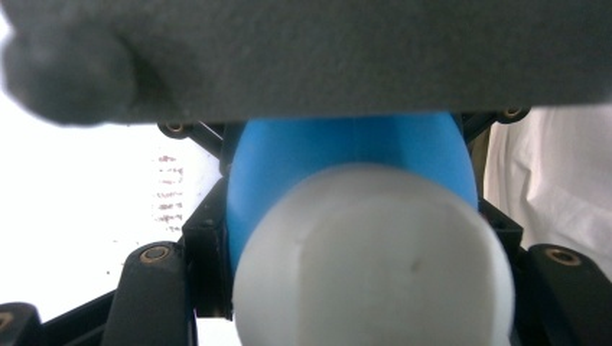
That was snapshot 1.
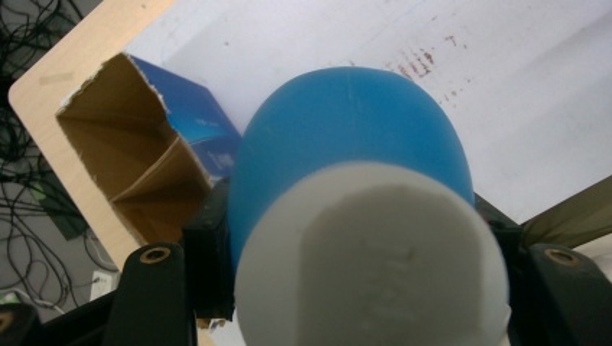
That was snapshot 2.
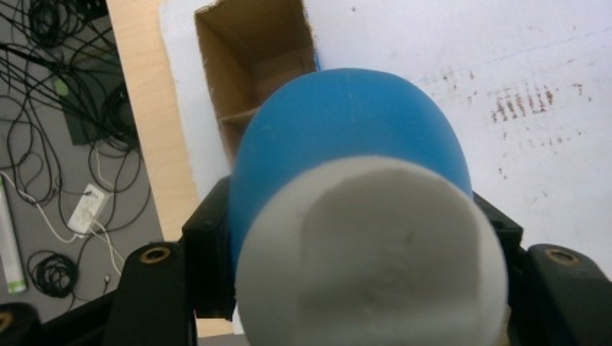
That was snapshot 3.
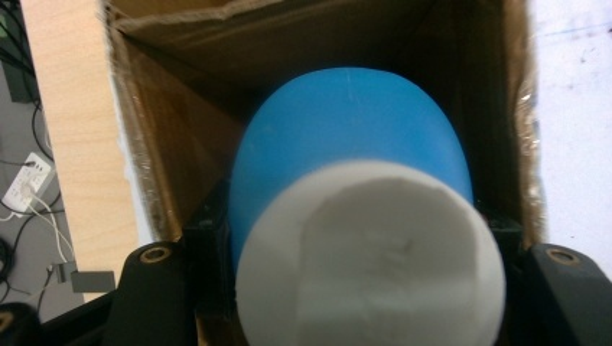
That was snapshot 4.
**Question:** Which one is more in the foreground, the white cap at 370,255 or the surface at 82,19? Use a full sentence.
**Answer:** Between the white cap at 370,255 and the surface at 82,19, the lens is nearest to the white cap at 370,255.

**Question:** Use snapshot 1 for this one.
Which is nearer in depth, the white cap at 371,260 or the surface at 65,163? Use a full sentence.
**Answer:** Between the white cap at 371,260 and the surface at 65,163, the one closer to the camera is the white cap at 371,260.

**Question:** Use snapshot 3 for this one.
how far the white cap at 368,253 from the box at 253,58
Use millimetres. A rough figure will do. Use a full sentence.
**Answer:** The Euclidean distance from the white cap at 368,253 to the box at 253,58 measures 403 mm.

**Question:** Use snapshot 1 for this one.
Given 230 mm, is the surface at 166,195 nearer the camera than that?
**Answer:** Nope.

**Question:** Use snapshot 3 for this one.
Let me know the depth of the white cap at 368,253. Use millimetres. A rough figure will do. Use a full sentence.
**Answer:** Measured from the camera, the white cap at 368,253 is 55 mm away.

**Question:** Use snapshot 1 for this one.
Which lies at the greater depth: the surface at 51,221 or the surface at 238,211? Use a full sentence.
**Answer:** From the camera's viewpoint, the farther of the surface at 51,221 and the surface at 238,211 is the surface at 51,221.

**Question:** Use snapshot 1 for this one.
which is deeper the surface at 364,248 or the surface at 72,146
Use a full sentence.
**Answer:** Between the surface at 364,248 and the surface at 72,146, the one lying at greater depth is the surface at 72,146.

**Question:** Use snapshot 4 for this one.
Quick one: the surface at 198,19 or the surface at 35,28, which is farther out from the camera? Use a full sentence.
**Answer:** Of the pair the surface at 35,28 and the surface at 198,19, the one farther out is the surface at 35,28.

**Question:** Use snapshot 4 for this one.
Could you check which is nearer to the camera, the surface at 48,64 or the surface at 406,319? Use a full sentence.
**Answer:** Of the surface at 48,64 and the surface at 406,319, the one in front from the camera's view is the surface at 406,319.

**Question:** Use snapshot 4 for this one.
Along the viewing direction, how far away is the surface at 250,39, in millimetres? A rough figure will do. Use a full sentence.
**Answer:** From the lens, the surface at 250,39 is about 101 mm away.

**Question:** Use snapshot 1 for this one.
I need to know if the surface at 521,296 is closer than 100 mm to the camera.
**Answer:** Yep.

